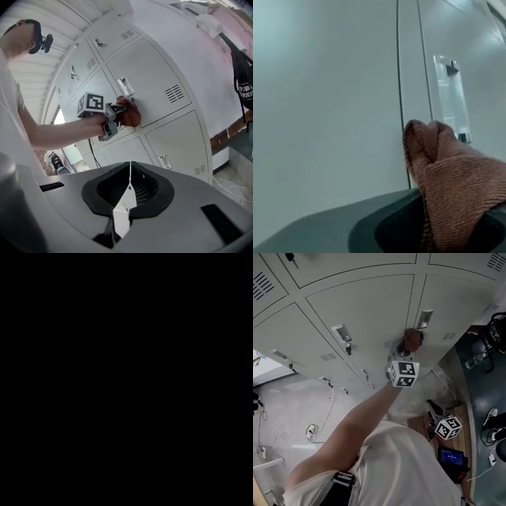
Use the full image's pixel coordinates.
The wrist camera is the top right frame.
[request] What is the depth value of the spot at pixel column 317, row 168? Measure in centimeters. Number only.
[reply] 9.7
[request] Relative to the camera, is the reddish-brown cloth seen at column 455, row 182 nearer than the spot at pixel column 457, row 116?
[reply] Yep.
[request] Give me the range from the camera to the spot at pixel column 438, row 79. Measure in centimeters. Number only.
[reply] 13.6
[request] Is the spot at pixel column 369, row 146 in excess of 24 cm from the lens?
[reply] Nope.
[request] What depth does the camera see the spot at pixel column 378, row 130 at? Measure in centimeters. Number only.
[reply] 11.2
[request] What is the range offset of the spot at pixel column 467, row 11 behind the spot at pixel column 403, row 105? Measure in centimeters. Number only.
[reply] 7.1
